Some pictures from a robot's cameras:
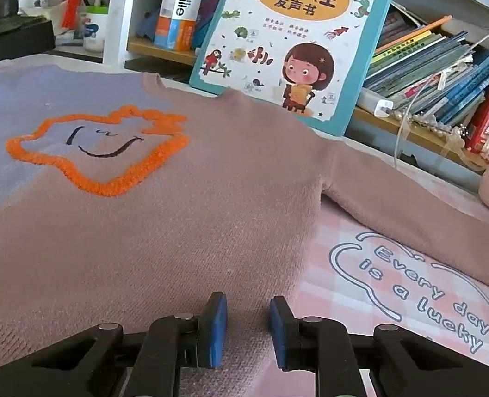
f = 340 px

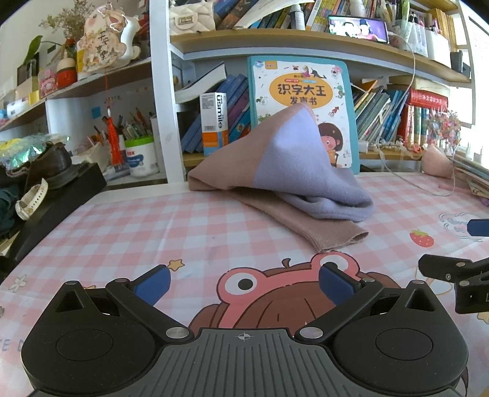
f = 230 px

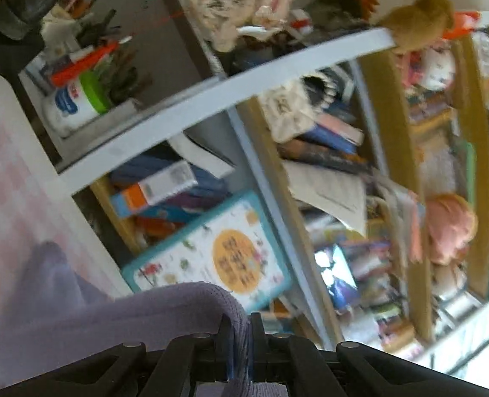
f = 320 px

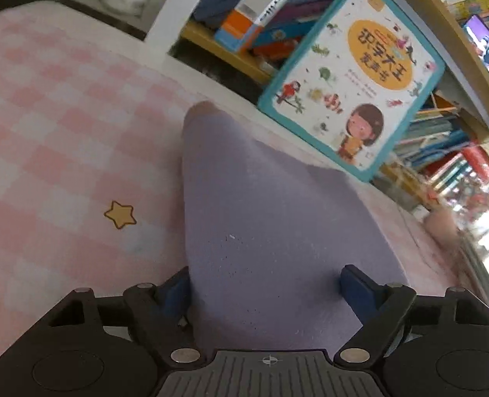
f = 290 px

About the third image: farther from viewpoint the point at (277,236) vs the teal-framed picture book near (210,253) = the point at (277,236)
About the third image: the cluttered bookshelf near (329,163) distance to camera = 640 mm
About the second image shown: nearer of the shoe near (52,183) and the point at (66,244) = the point at (66,244)
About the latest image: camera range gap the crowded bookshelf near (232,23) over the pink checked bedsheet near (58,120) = 188 mm
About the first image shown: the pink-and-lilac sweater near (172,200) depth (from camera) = 234 mm
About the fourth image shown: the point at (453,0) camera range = 336 mm
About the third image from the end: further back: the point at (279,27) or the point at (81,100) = the point at (81,100)
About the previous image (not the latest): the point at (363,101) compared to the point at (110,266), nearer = the point at (110,266)
